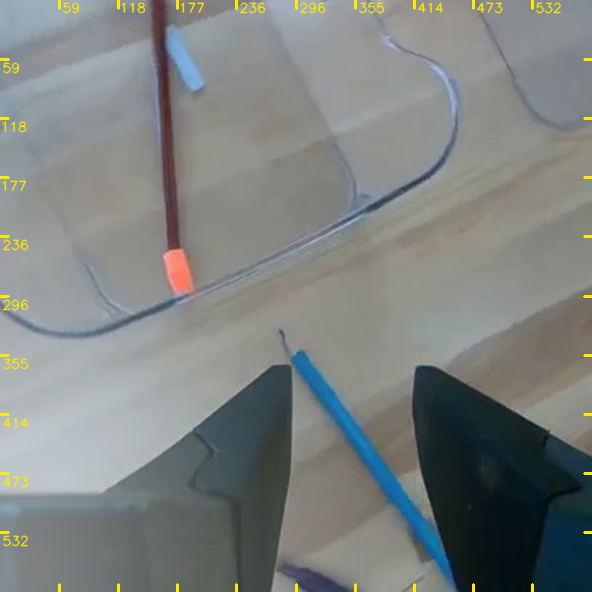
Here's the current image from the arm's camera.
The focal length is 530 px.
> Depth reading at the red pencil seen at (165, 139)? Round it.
28 cm.
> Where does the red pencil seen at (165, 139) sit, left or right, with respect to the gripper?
Left.
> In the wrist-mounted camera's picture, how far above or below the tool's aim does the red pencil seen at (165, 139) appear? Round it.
4 cm up.
